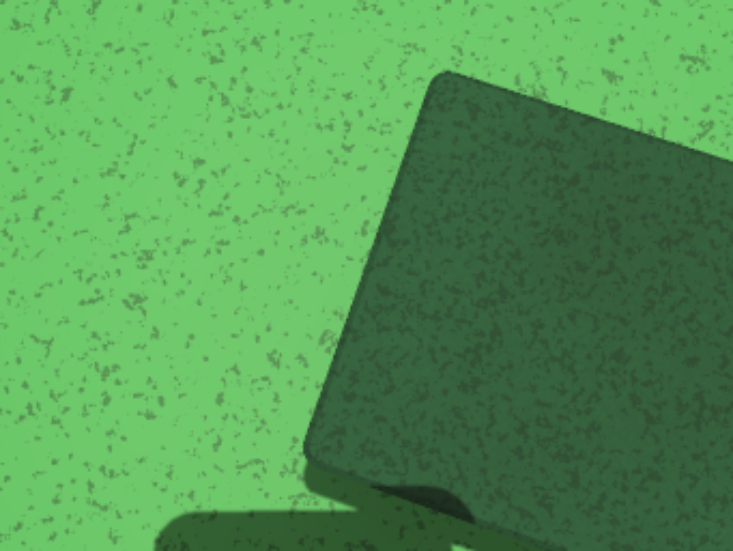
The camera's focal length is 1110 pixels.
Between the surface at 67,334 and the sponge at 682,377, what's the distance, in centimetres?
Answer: about 9.7 centimetres
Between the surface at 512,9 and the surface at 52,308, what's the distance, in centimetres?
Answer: about 9.2 centimetres
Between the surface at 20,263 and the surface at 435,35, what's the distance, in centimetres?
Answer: about 8.0 centimetres
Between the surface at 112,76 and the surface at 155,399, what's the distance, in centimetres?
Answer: about 5.6 centimetres
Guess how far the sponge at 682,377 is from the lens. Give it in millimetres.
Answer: about 149 millimetres
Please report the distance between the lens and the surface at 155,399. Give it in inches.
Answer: about 7.0 inches
